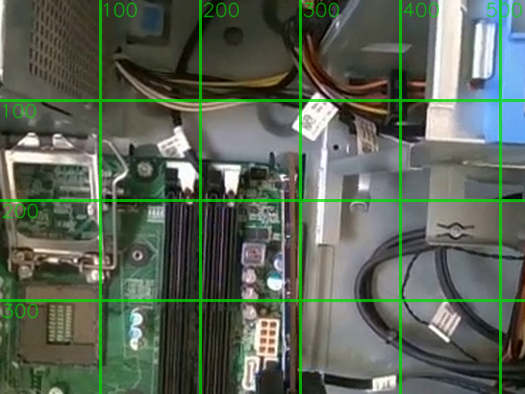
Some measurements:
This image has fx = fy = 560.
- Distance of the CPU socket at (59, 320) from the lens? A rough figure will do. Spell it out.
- eleven inches
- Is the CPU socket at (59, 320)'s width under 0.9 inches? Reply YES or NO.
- NO
